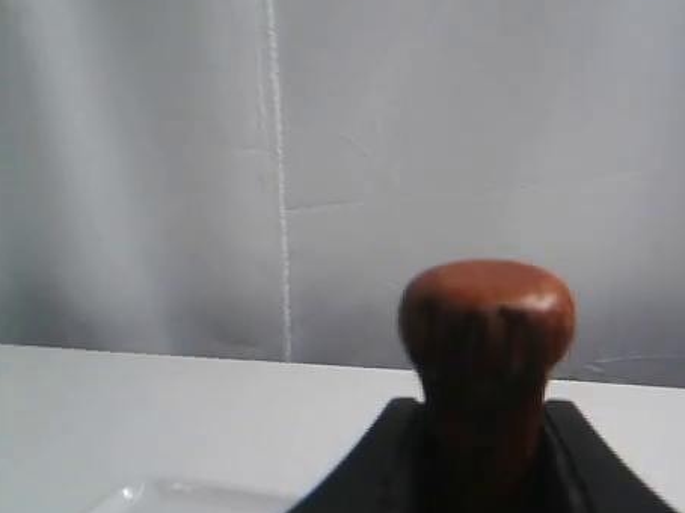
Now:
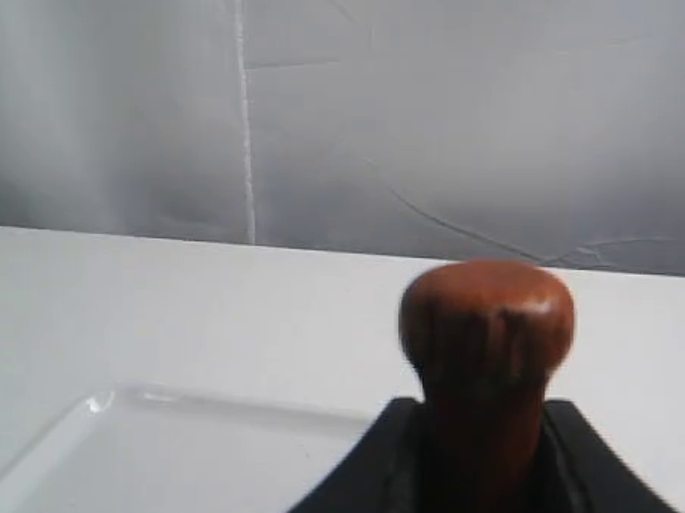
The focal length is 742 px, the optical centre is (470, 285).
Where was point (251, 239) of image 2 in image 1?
[286, 358]
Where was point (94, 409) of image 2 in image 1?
[127, 496]
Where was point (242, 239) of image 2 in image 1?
[277, 358]
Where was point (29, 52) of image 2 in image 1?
[106, 199]
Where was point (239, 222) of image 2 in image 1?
[277, 345]
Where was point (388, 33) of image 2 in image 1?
[407, 176]
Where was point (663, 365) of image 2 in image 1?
[654, 464]
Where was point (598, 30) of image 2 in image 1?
[588, 169]
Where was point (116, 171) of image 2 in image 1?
[171, 300]
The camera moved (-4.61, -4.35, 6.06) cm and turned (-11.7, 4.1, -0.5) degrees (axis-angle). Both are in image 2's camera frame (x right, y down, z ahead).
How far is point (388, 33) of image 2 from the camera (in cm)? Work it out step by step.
Match in image 1: (407, 176)
Lens distortion: small
With the camera's turn undone = (407, 176) rotated by (11.7, -4.1, 0.5) degrees = (350, 11)
Disparity in x = 350 - 388 = -38 px
Pixels from centre = 350 - 470 = -120 px
Depth = (focal length × move right - pixels from centre × move ahead) / disparity = (742 × (-4.61) - (-120) × 6.06) / (-38) = (-3420.62 - (-727.2)) / (-38) = -2693.42 / (-38) = 70.9 cm
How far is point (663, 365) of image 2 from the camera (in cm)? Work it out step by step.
Match in image 1: (654, 464)
Lens distortion: small
With the camera's turn undone = (654, 464) rotated by (11.7, -4.1, 0.5) degrees = (593, 309)
Disparity in x = 593 - 663 = -70 px
Pixels from centre = 593 - 470 = 123 px
Depth = (focal length × move right - pixels from centre × move ahead) / disparity = (742 × (-4.61) - 123 × 6.06) / (-70) = (-3420.62 - 745.38) / (-70) = -4166 / (-70) = 59.5 cm
